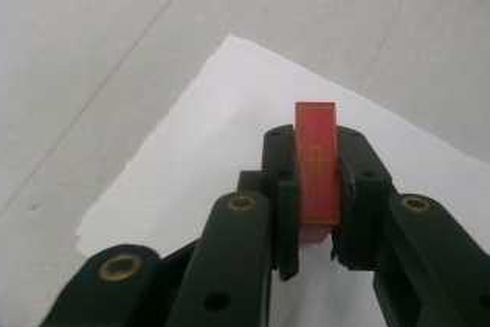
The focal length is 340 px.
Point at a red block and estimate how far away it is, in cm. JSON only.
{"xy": [315, 112], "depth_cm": 10.4}
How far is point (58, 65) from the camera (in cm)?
13.2
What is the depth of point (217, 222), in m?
0.072
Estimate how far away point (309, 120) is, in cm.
10.3
